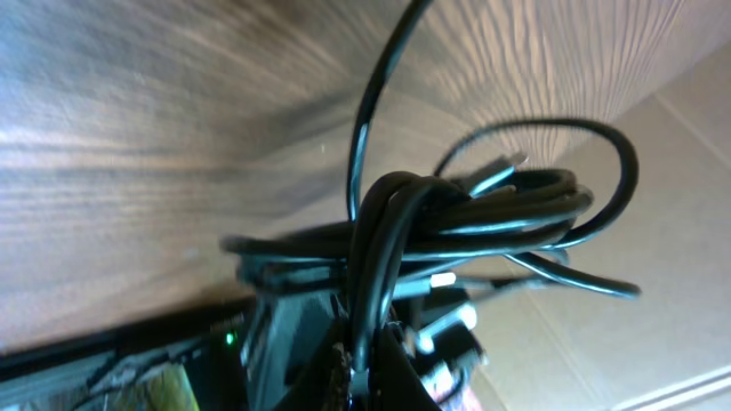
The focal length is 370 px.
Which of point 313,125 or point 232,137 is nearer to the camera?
point 232,137

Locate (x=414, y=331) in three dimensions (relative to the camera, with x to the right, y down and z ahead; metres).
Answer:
(0.027, 0.071, 0.209)

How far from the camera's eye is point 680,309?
0.62 meters

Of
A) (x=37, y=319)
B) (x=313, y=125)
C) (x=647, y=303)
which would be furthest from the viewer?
(x=647, y=303)

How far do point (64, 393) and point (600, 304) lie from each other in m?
0.78

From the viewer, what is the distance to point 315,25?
14.6 centimetres

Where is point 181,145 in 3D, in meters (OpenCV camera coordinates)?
(-0.082, -0.027, 0.162)

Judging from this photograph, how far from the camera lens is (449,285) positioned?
0.22 m

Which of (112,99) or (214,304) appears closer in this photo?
(112,99)

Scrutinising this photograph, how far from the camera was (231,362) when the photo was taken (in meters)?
0.34

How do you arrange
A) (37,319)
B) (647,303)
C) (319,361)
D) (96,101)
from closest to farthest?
1. (319,361)
2. (96,101)
3. (37,319)
4. (647,303)

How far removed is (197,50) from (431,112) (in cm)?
16.9

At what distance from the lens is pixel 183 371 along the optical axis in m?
0.33

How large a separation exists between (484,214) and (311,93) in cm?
11.5

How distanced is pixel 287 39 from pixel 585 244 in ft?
2.37

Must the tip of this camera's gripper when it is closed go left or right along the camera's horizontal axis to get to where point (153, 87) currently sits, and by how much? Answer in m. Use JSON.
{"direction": "left", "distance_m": 0.075}

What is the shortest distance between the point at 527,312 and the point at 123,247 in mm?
741

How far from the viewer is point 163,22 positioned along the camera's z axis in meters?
0.11

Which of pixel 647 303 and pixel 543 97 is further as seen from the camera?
pixel 647 303

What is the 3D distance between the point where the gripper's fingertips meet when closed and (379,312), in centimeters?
1.6

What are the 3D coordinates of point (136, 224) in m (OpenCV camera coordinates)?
(-0.121, 0.010, 0.194)

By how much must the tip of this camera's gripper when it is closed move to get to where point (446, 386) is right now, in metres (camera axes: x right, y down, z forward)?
(0.046, 0.068, 0.113)

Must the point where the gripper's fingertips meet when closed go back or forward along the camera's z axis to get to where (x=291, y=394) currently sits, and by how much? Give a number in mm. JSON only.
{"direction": "back", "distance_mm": 37}

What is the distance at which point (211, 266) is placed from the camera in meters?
0.29

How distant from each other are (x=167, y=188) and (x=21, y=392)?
203 mm

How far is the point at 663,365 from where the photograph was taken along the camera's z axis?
0.64 metres

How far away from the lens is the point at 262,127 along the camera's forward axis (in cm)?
18.1
